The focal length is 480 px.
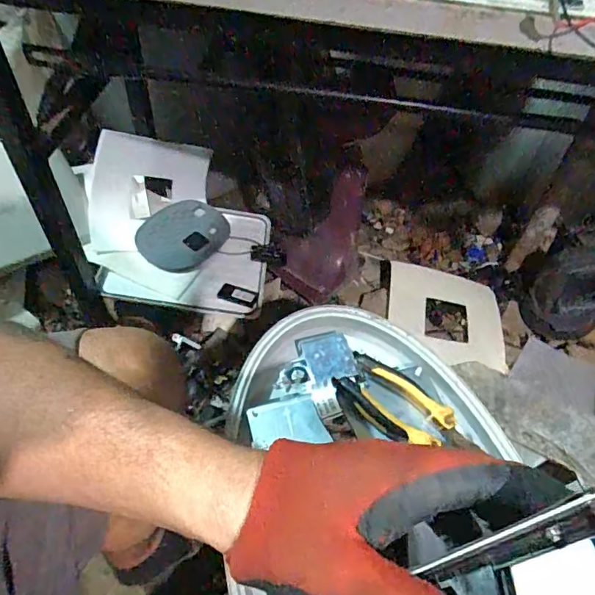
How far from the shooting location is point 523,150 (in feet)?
3.660

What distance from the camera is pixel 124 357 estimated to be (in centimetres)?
36.4

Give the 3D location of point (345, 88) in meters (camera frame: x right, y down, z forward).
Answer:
(0.053, -0.232, 0.535)

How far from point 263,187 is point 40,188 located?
2.251 feet

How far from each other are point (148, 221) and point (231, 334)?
287 millimetres

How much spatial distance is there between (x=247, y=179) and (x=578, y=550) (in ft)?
3.769

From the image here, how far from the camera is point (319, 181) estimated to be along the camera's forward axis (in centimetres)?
126.6

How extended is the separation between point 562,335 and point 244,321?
27.07 inches

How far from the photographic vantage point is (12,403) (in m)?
0.270

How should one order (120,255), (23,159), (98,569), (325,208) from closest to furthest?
(23,159) < (98,569) < (120,255) < (325,208)

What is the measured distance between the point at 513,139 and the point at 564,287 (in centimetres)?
36.3

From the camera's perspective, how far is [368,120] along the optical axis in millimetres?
1034

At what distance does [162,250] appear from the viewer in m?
0.938

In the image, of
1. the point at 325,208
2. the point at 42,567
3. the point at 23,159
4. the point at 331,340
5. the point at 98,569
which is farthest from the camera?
the point at 325,208

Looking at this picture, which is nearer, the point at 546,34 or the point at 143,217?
the point at 546,34

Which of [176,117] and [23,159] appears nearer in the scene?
[23,159]

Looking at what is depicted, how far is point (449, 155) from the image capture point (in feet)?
3.940

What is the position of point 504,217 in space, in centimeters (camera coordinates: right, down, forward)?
(51.4, -20.0, 120.0)

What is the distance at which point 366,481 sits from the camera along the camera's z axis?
221 millimetres

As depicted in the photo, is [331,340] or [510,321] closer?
[331,340]

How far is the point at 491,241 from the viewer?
1187 mm

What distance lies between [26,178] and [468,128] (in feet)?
3.119

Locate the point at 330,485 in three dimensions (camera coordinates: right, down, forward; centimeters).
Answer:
(1.5, 8.6, 22.1)
